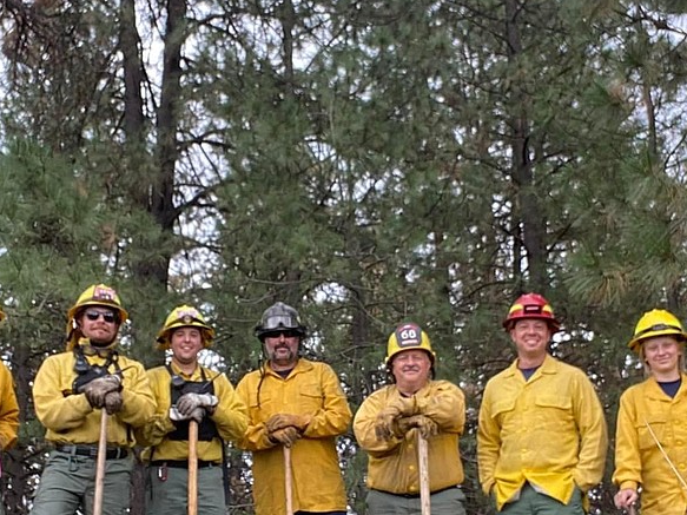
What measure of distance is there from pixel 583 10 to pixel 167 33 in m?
4.99

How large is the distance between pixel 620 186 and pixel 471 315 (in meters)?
2.05

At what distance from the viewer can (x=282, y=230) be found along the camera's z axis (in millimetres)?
10014

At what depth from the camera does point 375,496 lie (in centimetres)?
714

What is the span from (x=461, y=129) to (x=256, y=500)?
16.5ft

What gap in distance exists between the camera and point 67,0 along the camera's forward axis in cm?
1065

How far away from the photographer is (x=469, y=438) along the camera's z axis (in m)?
11.1

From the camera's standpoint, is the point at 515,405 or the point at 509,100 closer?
the point at 515,405

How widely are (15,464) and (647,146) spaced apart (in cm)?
803

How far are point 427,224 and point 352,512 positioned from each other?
2.90 meters

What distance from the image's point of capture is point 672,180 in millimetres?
6449

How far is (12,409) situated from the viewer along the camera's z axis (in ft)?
22.9

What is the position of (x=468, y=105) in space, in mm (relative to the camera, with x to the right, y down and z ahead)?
(1074, -1304, 11325)

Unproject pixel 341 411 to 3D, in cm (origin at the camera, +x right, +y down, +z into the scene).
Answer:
(-1, 86, 722)

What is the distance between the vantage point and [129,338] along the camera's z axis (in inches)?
391

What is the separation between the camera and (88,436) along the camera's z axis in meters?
6.73

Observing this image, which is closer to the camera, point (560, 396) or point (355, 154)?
point (560, 396)

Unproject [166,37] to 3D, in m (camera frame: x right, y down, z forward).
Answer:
(-1.50, -1.86, 11.10)

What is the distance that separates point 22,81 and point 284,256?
2.84m

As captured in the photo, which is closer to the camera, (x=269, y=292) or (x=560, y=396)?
(x=560, y=396)

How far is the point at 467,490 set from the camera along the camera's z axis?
11.7 metres
